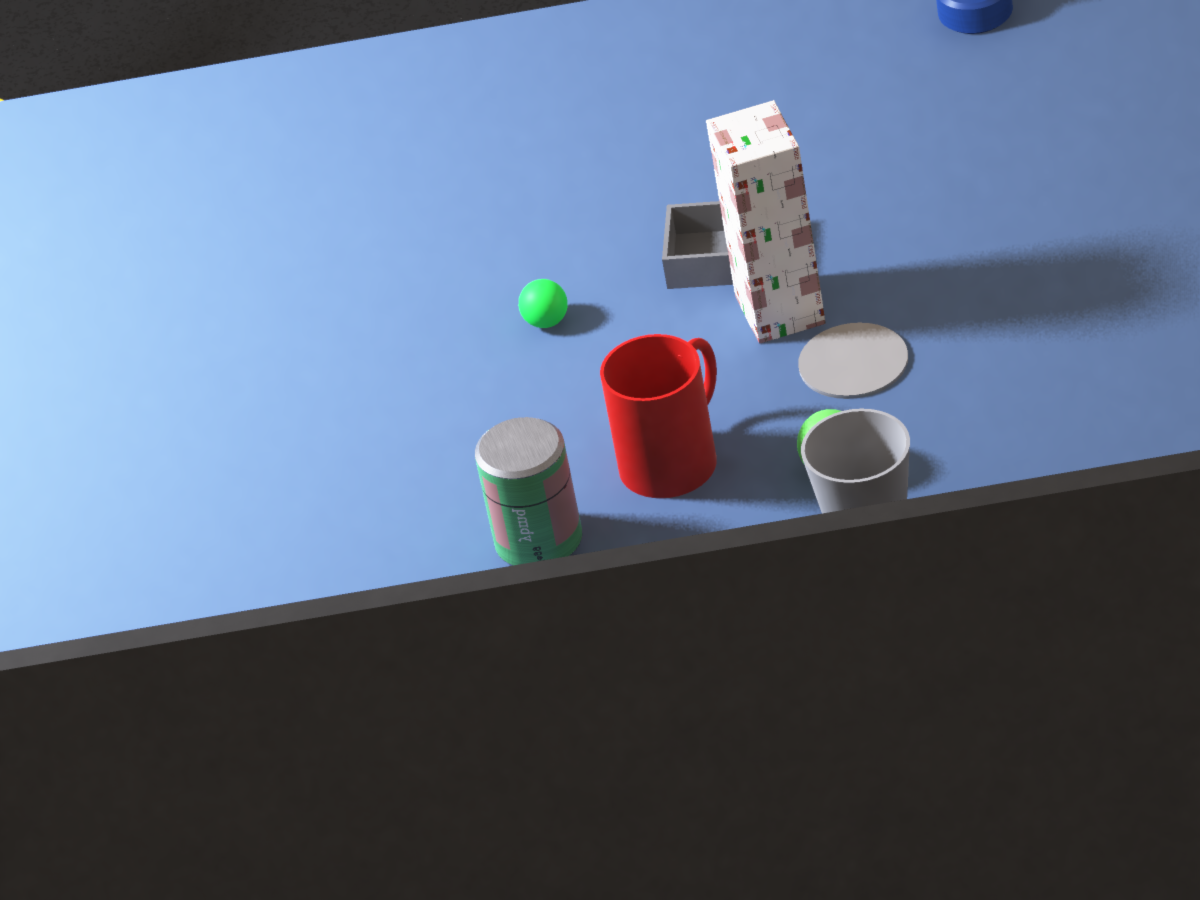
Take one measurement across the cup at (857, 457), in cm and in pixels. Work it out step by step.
True size ≈ 8.5 cm
Opposite edges: (805, 466), (909, 449)
Apparent size = √((909 − 805)² + (466 − 449)²) = 105 px
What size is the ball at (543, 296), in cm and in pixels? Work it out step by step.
True size ≈ 4.2 cm
Opposite edges: (543, 279), (543, 327)
Apparent size = 327 − 279 = 48 px
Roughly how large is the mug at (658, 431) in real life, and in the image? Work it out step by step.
True size ≈ 13.6 cm
Opposite edges: (658, 334), (658, 497)
Apparent size = 497 − 334 = 163 px
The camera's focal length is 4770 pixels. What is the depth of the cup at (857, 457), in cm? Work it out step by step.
Distance from the camera = focal length × true size / apparent size = 4770 × 8.5 / 105 = 386.1 cm
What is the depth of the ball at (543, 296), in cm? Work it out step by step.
Distance from the camera = focal length × true size / apparent size = 4770 × 4.2 / 48 = 417.4 cm
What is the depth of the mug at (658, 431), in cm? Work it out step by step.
Distance from the camera = focal length × true size / apparent size = 4770 × 13.6 / 163 = 398.0 cm
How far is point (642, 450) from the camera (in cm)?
395.5
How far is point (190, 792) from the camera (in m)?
3.555
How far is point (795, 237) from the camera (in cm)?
405.4
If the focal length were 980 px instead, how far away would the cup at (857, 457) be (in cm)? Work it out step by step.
Distance from the camera = focal length × true size / apparent size = 980 × 8.5 / 105 = 79.3 cm
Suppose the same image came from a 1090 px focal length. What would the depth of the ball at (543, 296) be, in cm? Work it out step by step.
Distance from the camera = focal length × true size / apparent size = 1090 × 4.2 / 48 = 95.4 cm
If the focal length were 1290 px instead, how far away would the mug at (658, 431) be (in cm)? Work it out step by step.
Distance from the camera = focal length × true size / apparent size = 1290 × 13.6 / 163 = 107.6 cm
